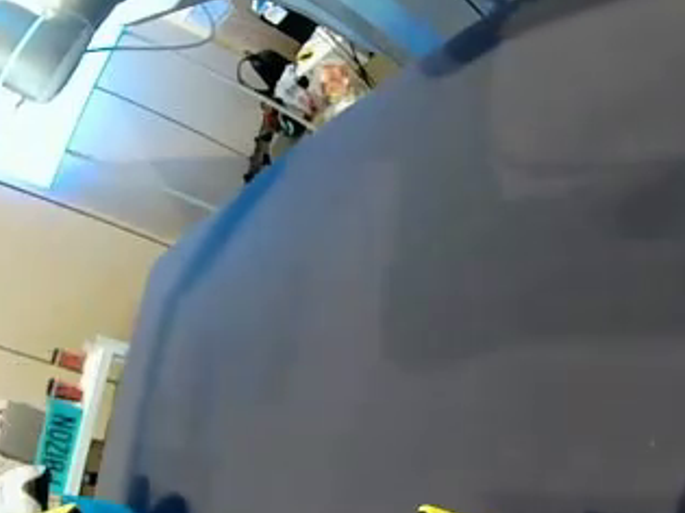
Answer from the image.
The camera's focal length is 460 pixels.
Is the point at x=188, y=129 less than 500 centimetres away from where the picture was taken? (yes/no)
yes
Is the point at x=29, y=490 less than 100 centimetres away from where the picture was taken? (yes/no)
yes
Is the point at x=225, y=474 less than 90 centimetres away from where the picture was taken? (yes/no)
yes
Is the point at x=107, y=135 less than 100 centimetres away from where the picture was taken? (yes/no)
no
Is the point at x=512, y=322 less than 15 centimetres away from where the picture was taken? (yes/no)
no
Is the point at x=66, y=214 less than 90 centimetres away from where the picture was taken? (yes/no)
no
How much is the distance from the point at x=440, y=196 to the point at x=225, y=474, in centimeters?
42.2 centimetres
